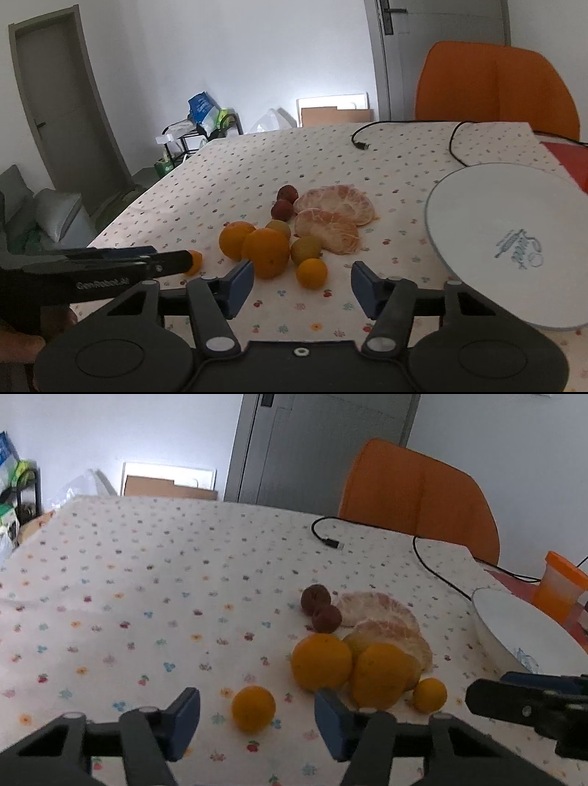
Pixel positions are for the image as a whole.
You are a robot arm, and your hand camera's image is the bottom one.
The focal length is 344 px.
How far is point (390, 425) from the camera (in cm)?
150.9
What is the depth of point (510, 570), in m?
0.95
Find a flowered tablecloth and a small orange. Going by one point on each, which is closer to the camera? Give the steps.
Flowered tablecloth: pixel (116, 601), depth ≈ 25.1 cm
Small orange: pixel (253, 707), depth ≈ 17.7 cm
Depths: 17.7 < 25.1
Closer: small orange
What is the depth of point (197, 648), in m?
0.23
